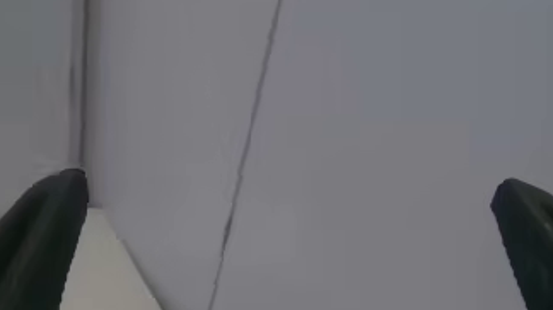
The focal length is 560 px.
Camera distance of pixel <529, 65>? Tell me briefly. Roughly 30.0 centimetres.
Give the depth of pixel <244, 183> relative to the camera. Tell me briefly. Pixel <244, 183> sits about 51.5 centimetres away.
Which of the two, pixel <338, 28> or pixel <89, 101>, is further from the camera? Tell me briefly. pixel <89, 101>
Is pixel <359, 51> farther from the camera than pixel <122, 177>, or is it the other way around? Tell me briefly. Pixel <122, 177> is the more distant one.
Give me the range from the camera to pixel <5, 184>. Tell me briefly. Pixel <5, 184> sits about 72.6 centimetres away.
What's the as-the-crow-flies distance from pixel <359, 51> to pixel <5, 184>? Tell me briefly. That's roughly 54.8 centimetres.
